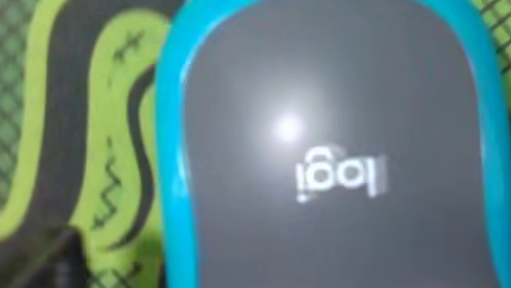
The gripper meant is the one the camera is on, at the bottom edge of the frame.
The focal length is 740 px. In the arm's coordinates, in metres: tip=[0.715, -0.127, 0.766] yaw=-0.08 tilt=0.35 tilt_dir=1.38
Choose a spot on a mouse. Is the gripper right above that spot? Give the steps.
Mouse: pixel (342, 172)
Spot straight below the gripper: (350, 280)
Gap right in the image ≈ -0.002 m
Gap up in the image ≈ 0.019 m
Image right, in the arm's axes = (cos(yaw), sin(yaw)) = (cos(-0.08), sin(-0.08)) = (0.997, -0.080)
Image up, in the arm's axes = (-sin(yaw), cos(yaw)) = (0.080, 0.997)
Move = gap right × image right + gap up × image up = -0.002 × (0.997, -0.080) + 0.019 × (0.080, 0.997) = (0.000, 0.019) m
New position = tip + move = (0.715, -0.127) + (0.000, 0.019) = (0.715, -0.108) m
Distance to move = √(0.000² + 0.019²) = 0.019 m
Lined up (within 0.02 m)? 0.019 < 0.02, so yes
